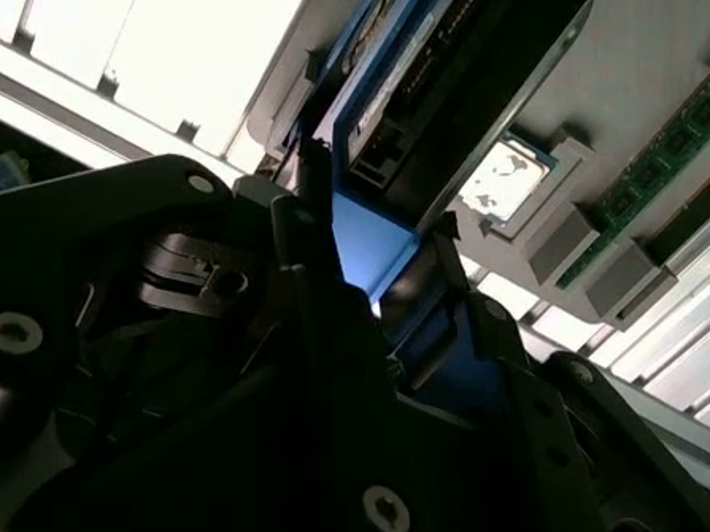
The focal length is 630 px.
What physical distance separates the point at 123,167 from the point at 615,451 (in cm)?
9.4

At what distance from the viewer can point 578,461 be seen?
0.09 metres

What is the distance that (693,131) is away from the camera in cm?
26.0

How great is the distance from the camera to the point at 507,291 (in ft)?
1.08

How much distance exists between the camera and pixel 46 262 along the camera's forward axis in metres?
0.07

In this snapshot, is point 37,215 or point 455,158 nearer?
point 37,215

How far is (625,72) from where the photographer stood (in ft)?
0.86

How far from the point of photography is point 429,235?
13.9cm

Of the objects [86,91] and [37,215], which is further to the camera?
[86,91]

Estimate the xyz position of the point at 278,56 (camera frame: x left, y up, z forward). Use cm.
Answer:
(3.2, 8.9, 26.3)

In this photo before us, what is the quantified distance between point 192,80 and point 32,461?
9.06 inches

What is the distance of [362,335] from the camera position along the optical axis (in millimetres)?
89

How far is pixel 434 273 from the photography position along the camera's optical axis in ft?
0.43

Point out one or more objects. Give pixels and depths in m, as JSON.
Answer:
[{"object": "disk", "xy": [483, 45], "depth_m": 0.129}]

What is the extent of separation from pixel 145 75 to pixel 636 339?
28.1cm

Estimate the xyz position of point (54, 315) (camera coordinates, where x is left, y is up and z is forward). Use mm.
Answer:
(34, -6, 70)

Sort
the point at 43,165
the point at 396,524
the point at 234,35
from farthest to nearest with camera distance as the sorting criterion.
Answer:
the point at 43,165 → the point at 234,35 → the point at 396,524

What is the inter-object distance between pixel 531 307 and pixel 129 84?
0.741 ft
